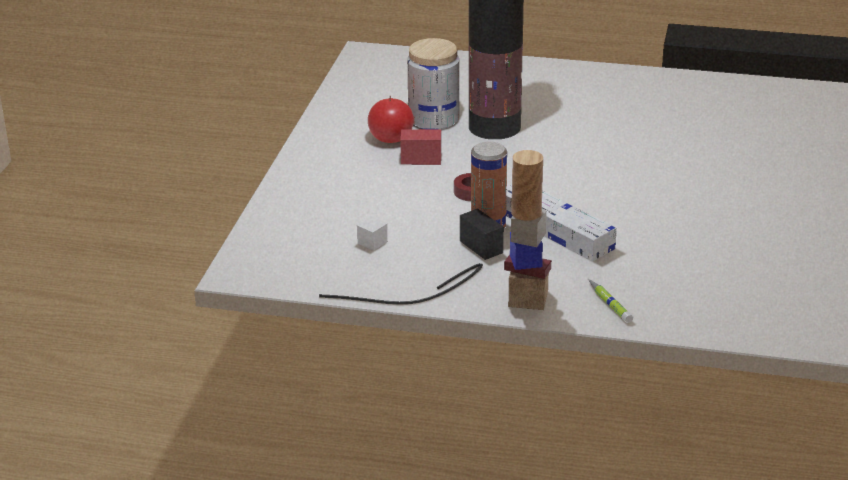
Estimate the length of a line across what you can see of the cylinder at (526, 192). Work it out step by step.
True span ≈ 9.5 cm
Opposite edges: (526, 220), (527, 150)
Apparent span = √((527 - 526)² + (220 - 150)²) = 70 px
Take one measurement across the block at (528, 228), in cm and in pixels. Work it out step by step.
True span ≈ 4.6 cm
Opposite edges: (511, 228), (545, 228)
Apparent span = 545 - 511 = 34 px
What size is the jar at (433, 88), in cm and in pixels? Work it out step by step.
True span ≈ 15.0 cm
Opposite edges: (433, 38), (433, 129)
Apparent span = 129 - 38 = 91 px
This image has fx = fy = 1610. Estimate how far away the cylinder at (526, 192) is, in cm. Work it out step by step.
Distance = focal length × true span / apparent span = 1610 × 9.5 / 70 = 218.5 cm
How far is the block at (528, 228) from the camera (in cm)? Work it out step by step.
Distance = focal length × true span / apparent span = 1610 × 4.6 / 34 = 217.8 cm
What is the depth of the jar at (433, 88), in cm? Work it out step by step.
Distance = focal length × true span / apparent span = 1610 × 15.0 / 91 = 265.4 cm
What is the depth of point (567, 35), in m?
4.43
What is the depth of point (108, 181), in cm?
377.2
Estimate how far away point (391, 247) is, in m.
2.38
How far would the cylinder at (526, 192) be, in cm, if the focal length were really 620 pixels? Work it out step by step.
Distance = focal length × true span / apparent span = 620 × 9.5 / 70 = 84.1 cm
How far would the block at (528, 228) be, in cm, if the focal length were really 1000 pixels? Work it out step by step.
Distance = focal length × true span / apparent span = 1000 × 4.6 / 34 = 135.3 cm
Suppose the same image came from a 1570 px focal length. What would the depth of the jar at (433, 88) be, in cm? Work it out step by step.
Distance = focal length × true span / apparent span = 1570 × 15.0 / 91 = 258.8 cm
